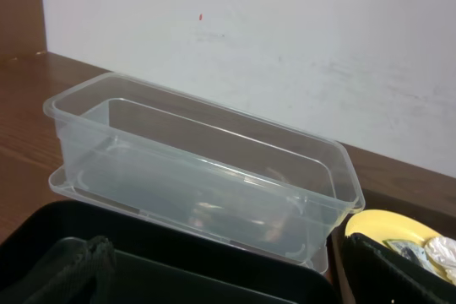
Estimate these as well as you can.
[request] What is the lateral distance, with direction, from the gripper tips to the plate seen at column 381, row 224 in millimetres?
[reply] 212 millimeters to the right
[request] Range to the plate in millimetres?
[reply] about 374 millimeters
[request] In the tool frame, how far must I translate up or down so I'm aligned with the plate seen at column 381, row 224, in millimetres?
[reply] 181 millimeters down
